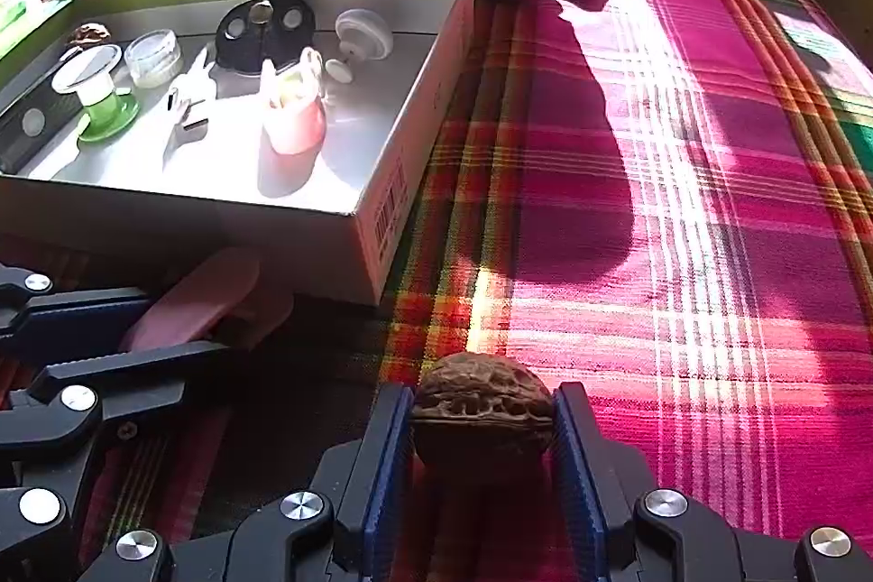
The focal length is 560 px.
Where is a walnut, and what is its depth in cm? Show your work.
Position in the image: (482, 418)
Edge pixels: (410, 418), (553, 418)
Size in the image = 553 - 410 = 143 px
Physical size ≈ 2.9 cm
Distance from the camera = focal length * physical size / size in the image = 560 * 2.9 / 143 = 11.4 cm
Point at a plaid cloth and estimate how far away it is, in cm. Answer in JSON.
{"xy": [672, 202], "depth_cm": 17.0}
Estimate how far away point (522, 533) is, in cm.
11.0
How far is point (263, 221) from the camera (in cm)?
12.3
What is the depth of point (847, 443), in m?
0.117
